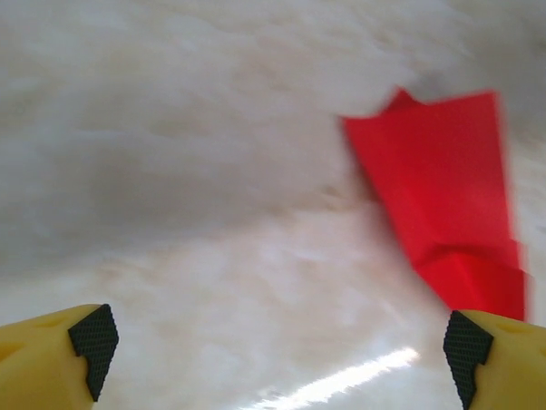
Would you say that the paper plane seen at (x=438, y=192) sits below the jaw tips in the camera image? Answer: No.
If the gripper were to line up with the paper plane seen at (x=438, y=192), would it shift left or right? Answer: Right, judging by the image.
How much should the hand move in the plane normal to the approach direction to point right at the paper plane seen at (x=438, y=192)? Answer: You'd move 10.1 centimeters right and 2.6 centimeters down.
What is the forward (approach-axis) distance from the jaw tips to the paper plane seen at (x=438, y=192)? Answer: I'd say 13.7 centimeters.
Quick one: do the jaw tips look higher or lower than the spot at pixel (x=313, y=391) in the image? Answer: In the image, the jaw tips appear higher than the spot at pixel (x=313, y=391).
